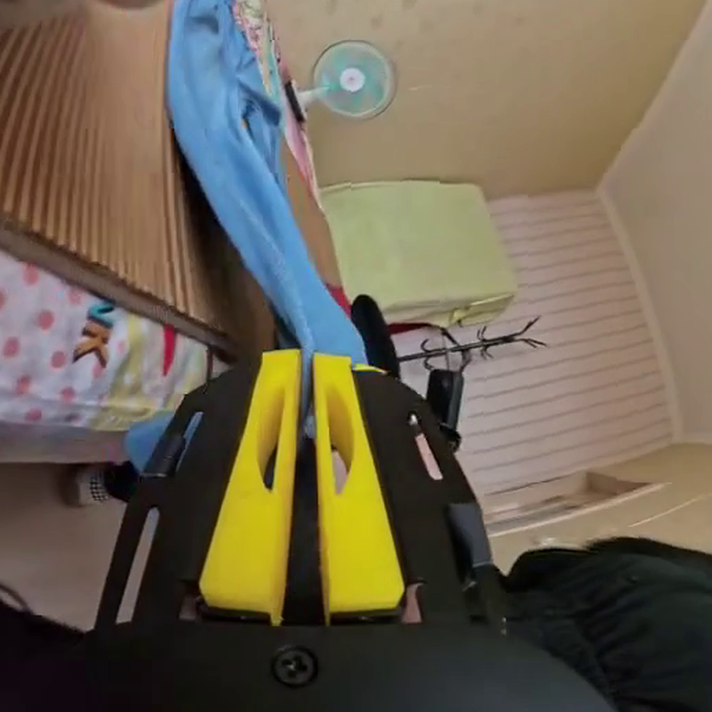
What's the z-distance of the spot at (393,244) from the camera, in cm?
Approx. 283.9 centimetres
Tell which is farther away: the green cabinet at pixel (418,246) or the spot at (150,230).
The green cabinet at pixel (418,246)
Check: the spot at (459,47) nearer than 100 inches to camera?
Yes
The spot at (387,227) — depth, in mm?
Approx. 2847 millimetres
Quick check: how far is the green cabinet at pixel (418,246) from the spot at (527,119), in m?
Approx. 1.251 metres
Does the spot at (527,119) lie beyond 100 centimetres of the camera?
Yes
